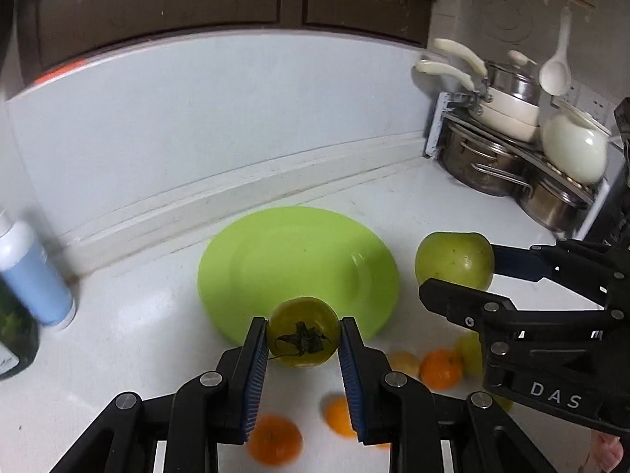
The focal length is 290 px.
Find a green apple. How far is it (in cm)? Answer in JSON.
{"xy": [461, 258], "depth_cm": 12.5}
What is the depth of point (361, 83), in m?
0.411
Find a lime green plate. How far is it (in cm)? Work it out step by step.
Location: (273, 256)
Edges: (197, 278), (397, 270)
Apparent size = sqrt((397 - 197)^2 + (278 - 270)^2) = 200 px
Actual size: about 22.3 cm
Distance from the camera = focal length * actual size / apparent size = 290 * 22.3 / 200 = 32.3 cm
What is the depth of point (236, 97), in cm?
31.6
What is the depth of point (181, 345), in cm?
25.6
